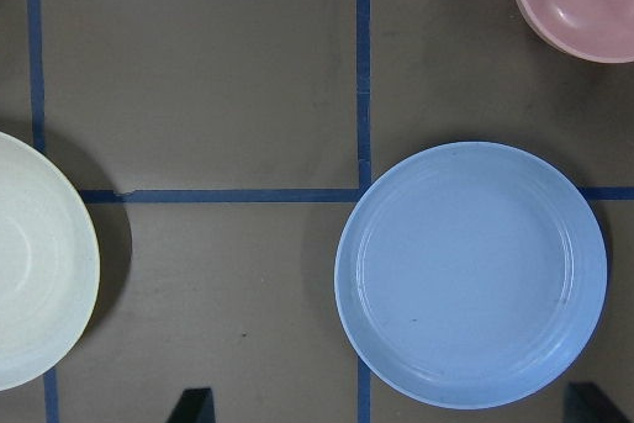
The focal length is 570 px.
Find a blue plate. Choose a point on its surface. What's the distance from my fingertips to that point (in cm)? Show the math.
Where the fingertips would meet: at (386, 401), depth ≈ 16.0 cm
Blue plate: at (470, 271), depth ≈ 44.0 cm
Ahead = object depth − fingertip depth = 44.0 − 16.0 = 28.0 cm
Right of the fingertips ≈ 8.4 cm
Down from the fingertips ≈ 0.5 cm
Distance = √(ahead² + right² + down²) = √(28.0² + 8.4² + 0.5²) = 29.2 cm
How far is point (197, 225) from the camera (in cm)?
43.8
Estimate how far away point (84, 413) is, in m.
0.449
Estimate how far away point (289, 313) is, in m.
0.446
